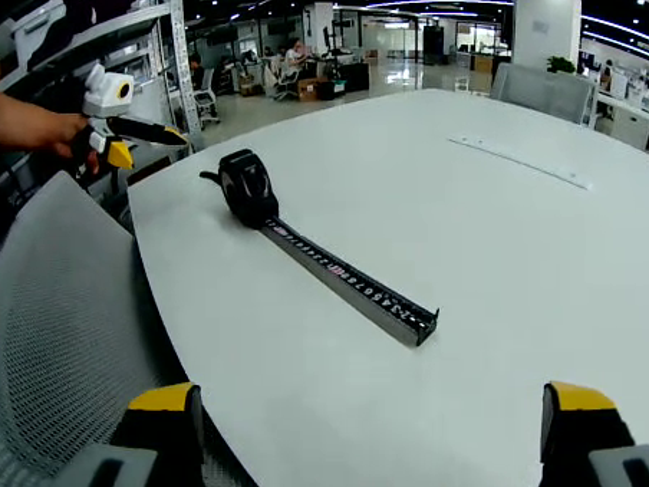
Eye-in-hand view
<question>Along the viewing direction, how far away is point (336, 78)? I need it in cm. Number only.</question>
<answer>441.4</answer>
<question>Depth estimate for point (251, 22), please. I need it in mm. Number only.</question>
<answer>5182</answer>
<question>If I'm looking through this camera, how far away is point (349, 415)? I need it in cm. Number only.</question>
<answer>17.8</answer>
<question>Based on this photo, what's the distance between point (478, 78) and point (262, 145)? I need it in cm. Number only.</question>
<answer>608.3</answer>
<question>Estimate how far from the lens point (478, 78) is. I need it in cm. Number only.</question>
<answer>482.8</answer>
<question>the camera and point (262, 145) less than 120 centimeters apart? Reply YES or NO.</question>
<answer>YES</answer>
